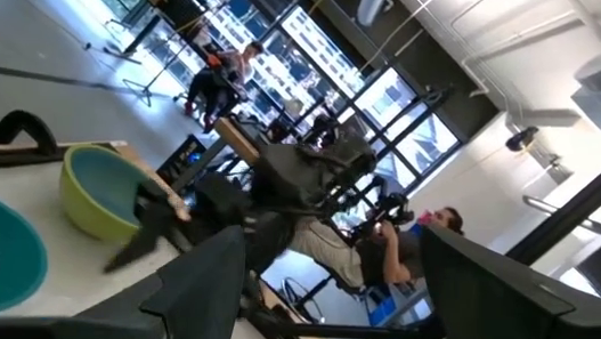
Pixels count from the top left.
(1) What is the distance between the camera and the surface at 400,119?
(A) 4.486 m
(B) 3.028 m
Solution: A
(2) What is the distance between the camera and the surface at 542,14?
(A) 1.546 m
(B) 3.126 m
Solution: B
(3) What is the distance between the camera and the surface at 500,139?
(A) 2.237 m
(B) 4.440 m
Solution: B
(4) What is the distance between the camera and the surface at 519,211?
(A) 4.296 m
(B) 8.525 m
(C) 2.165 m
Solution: A
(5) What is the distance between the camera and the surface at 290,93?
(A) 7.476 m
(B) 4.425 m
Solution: B
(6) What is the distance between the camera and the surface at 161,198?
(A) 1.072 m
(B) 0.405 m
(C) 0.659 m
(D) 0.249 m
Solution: B
